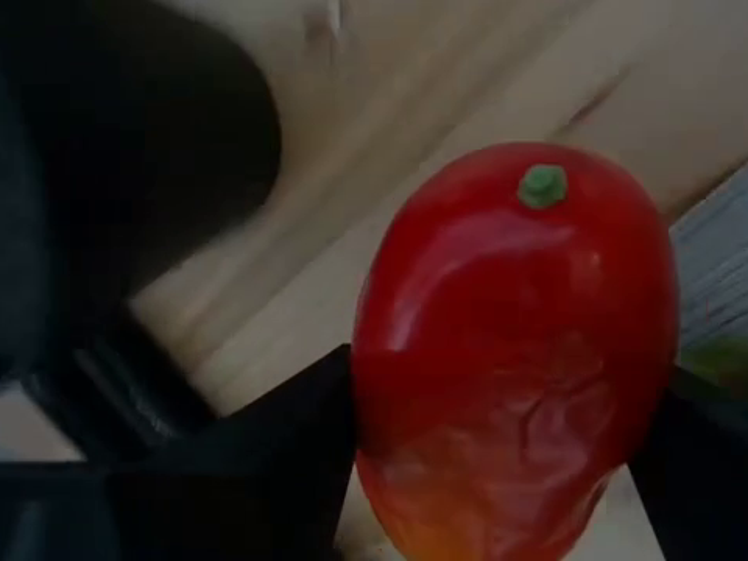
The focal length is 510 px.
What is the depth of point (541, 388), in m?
0.07
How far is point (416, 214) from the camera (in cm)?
8.1
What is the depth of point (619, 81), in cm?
13.9
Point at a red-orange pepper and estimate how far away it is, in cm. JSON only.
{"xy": [516, 351], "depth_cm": 7.4}
